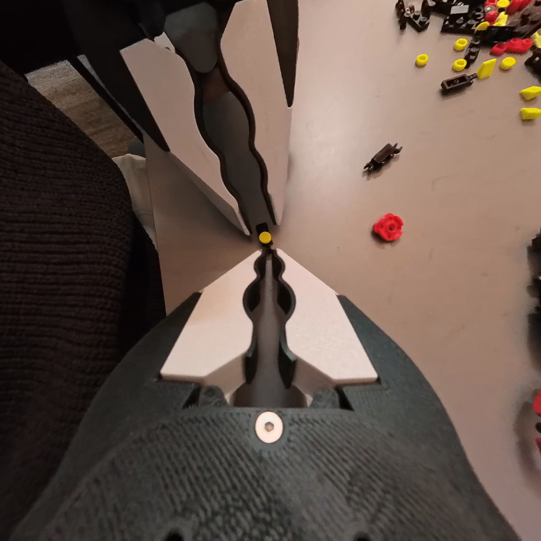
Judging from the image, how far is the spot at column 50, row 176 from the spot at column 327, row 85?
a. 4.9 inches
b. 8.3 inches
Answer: b
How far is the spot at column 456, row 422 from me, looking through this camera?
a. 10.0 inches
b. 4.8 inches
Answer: b
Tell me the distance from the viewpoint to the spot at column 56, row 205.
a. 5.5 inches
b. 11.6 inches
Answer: a
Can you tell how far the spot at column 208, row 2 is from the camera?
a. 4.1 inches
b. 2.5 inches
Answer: a
